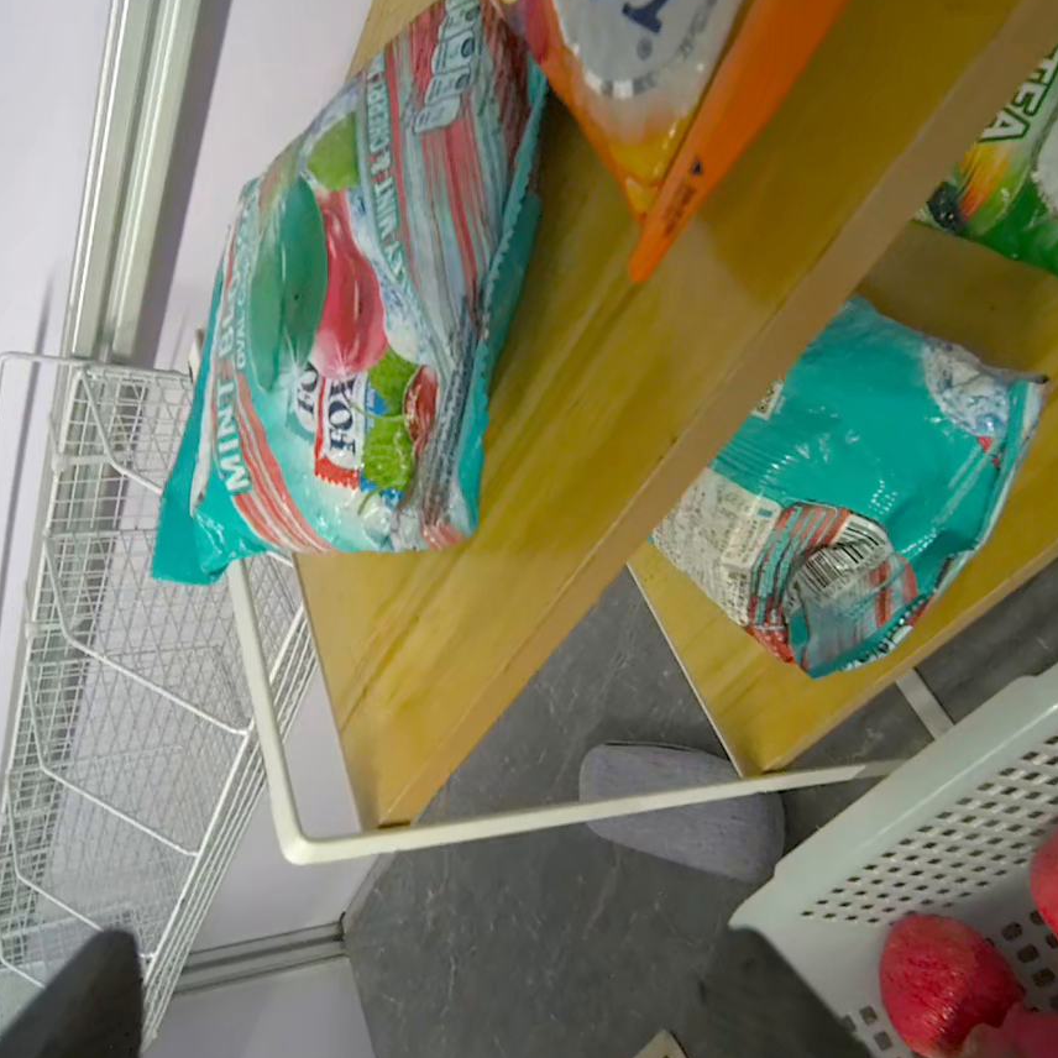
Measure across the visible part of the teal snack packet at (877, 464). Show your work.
Physical span ≈ 10.8 cm
Opposite edges: (745, 628), (968, 353)
Span in pixels = √((968 − 745)² + (628 − 353)²) = 354 px
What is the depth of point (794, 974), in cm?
8.3
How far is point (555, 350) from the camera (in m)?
0.18
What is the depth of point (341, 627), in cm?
25.8
